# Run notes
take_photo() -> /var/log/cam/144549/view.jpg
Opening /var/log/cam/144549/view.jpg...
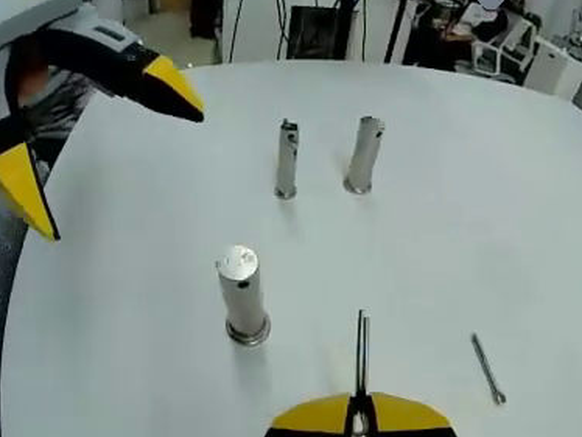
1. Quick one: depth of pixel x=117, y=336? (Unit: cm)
17.6 cm.
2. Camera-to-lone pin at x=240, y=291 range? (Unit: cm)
14.4 cm.
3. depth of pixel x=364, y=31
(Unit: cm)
167.0 cm.
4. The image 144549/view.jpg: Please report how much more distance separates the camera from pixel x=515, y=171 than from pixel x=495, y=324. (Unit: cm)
14.2 cm.
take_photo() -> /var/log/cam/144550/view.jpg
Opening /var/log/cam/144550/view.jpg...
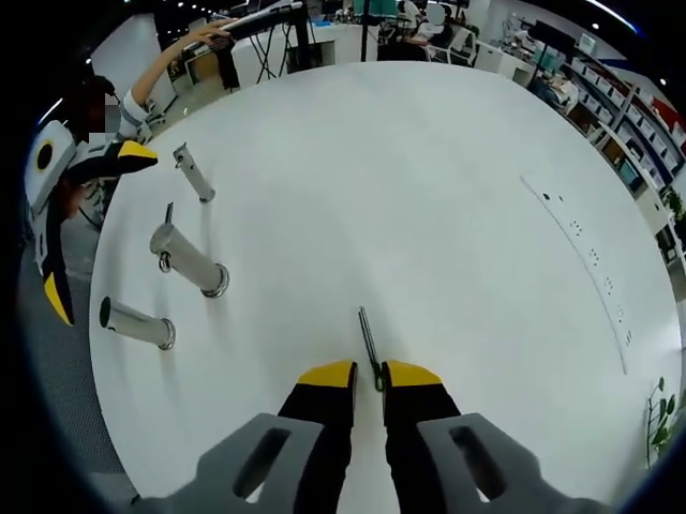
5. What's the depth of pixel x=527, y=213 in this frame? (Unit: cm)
17.6 cm.
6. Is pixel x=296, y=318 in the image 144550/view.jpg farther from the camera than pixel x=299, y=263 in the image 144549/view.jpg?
No.
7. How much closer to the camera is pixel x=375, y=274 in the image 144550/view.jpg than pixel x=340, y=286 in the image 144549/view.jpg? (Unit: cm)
6.3 cm.
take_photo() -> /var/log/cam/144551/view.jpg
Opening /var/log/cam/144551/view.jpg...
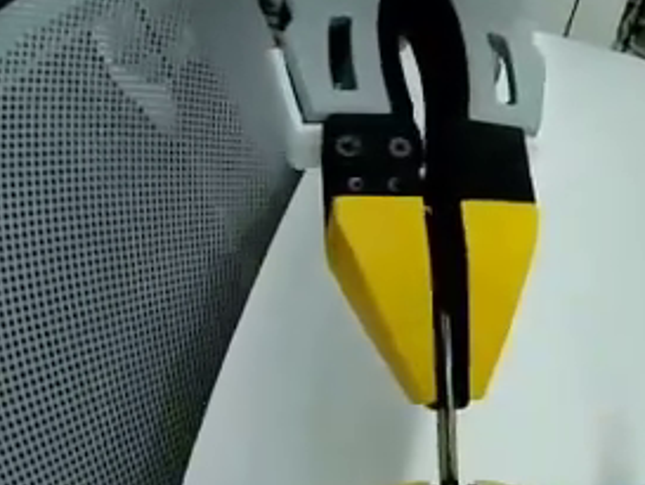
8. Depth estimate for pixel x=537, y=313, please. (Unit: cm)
23.2 cm.
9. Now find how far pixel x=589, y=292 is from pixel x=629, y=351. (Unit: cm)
4.0 cm.
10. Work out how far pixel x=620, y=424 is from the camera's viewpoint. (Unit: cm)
18.8 cm.
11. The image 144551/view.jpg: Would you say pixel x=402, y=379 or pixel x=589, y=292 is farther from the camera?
Pixel x=589, y=292.
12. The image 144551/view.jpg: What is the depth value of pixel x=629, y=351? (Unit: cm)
21.2 cm.
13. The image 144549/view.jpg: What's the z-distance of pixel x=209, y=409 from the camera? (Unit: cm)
15.1 cm.
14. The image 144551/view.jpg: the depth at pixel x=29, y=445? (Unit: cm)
16.2 cm.
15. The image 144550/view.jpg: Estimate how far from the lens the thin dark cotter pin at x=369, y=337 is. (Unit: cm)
13.0 cm.
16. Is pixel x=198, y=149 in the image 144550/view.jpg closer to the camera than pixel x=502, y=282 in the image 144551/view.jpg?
No.
